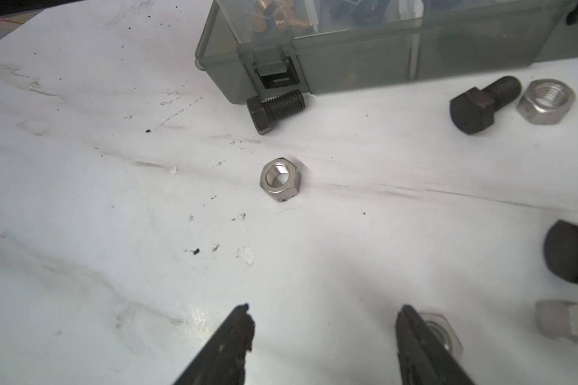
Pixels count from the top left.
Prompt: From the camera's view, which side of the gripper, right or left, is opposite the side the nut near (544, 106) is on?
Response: left

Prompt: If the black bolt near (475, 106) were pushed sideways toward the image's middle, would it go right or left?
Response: left

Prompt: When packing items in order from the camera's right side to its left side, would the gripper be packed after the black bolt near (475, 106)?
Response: yes

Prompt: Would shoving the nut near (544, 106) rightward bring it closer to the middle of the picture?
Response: no

